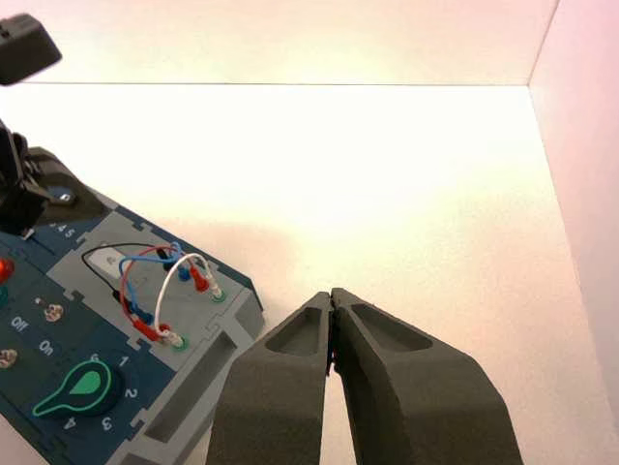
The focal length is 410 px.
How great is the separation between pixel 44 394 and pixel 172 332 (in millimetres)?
124

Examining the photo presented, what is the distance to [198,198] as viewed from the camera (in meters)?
0.595

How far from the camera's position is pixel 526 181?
56.6 cm

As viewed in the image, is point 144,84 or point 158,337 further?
point 144,84

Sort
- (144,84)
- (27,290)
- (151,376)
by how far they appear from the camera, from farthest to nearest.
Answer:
(144,84), (27,290), (151,376)

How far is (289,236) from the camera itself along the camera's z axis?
21.40 inches

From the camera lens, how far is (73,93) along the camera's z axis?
77.5cm

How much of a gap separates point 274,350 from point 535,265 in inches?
19.36

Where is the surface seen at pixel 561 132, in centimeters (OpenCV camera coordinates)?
(33.3, -13.3, 54.6)

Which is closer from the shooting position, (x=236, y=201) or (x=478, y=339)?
(x=478, y=339)

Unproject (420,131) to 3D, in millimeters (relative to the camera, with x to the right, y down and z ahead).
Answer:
(171, -157, 640)

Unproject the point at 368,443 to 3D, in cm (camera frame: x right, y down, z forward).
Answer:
(1.5, 5.3, 10.2)

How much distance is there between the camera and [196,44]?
0.694m

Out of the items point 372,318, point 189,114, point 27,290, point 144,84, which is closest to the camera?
point 372,318

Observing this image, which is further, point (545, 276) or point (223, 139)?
point (223, 139)

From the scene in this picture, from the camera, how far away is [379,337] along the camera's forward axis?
0.097 m

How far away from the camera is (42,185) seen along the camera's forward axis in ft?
1.038

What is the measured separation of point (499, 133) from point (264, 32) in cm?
40.2

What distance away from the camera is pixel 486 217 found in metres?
0.538

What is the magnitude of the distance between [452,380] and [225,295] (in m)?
0.346

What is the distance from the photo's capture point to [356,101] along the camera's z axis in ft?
2.273

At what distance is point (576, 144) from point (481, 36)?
239 mm

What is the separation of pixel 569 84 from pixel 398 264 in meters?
0.324
